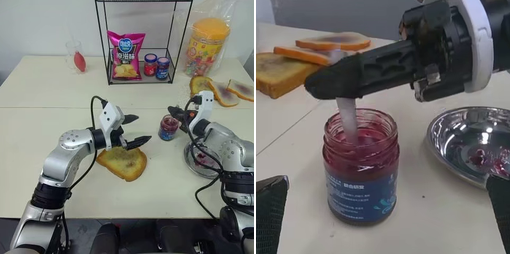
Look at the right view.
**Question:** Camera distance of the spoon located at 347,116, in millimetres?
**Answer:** 195 mm

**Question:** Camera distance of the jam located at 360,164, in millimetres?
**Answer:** 196 mm

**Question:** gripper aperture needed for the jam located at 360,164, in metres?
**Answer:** 0.054 m

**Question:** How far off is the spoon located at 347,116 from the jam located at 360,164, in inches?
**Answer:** 1.3 in

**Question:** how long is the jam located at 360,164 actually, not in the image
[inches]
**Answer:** 3.6 in

